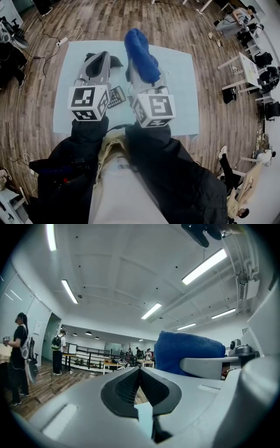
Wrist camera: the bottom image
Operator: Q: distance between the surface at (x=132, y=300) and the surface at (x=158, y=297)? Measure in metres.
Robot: 1.234
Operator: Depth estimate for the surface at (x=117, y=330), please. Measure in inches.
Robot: 147.0
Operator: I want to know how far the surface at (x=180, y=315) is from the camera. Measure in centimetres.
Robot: 350.0
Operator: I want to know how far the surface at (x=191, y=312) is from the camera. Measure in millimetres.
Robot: 2988
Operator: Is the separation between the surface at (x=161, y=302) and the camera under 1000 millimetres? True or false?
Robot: false
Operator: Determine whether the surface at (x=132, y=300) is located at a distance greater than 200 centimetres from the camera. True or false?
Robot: true
